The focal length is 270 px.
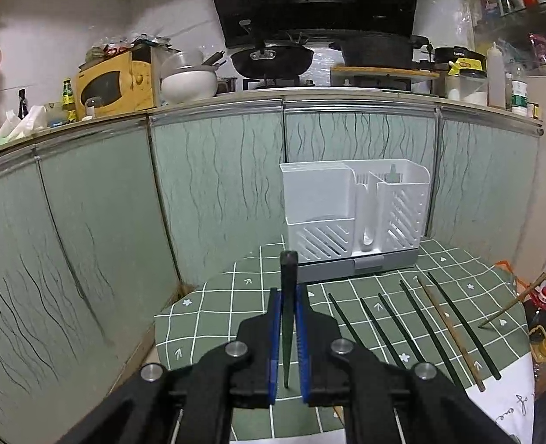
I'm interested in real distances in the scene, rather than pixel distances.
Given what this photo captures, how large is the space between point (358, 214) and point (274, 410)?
302 mm

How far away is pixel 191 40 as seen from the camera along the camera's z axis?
116.2 cm

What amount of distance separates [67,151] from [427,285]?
802 mm

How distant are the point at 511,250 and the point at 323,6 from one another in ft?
4.157

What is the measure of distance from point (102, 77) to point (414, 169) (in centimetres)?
123.7

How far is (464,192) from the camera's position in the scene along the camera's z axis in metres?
0.680

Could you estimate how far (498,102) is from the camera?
1.967ft

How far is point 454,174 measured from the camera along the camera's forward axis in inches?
26.26

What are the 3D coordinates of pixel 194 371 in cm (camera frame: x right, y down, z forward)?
(-2.3, 4.3, 6.8)

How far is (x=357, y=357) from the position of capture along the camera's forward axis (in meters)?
0.070

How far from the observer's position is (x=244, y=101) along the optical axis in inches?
28.40

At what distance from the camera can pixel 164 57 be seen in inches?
38.25

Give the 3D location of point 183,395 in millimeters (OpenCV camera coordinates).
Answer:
(-26, 50, 63)

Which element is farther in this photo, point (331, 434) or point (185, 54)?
point (185, 54)

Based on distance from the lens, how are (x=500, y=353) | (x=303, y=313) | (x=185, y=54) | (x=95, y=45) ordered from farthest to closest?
1. (x=95, y=45)
2. (x=185, y=54)
3. (x=500, y=353)
4. (x=303, y=313)

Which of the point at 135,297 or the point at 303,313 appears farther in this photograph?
the point at 135,297

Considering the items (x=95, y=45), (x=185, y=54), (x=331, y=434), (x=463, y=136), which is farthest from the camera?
(x=95, y=45)

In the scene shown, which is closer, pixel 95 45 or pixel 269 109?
pixel 269 109

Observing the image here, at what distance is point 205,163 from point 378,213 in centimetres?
58.8

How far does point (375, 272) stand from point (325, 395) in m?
0.418

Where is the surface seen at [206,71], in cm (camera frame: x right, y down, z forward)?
(-21.1, -47.2, 73.6)

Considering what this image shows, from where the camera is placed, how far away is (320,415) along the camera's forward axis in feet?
0.739

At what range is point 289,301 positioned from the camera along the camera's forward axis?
0.363 ft
